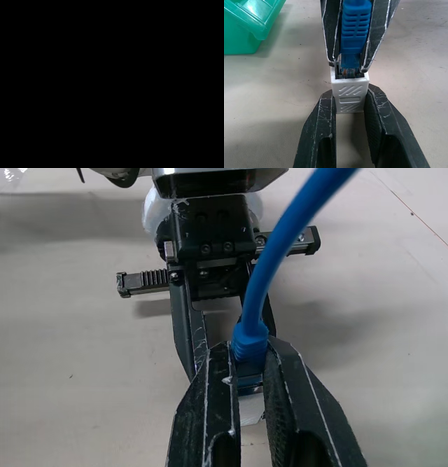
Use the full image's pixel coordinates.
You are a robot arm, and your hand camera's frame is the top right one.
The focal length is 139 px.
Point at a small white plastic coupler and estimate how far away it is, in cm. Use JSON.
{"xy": [349, 94], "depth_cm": 8.1}
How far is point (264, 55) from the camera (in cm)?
13.4
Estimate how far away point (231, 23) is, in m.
0.101
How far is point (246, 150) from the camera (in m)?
0.082
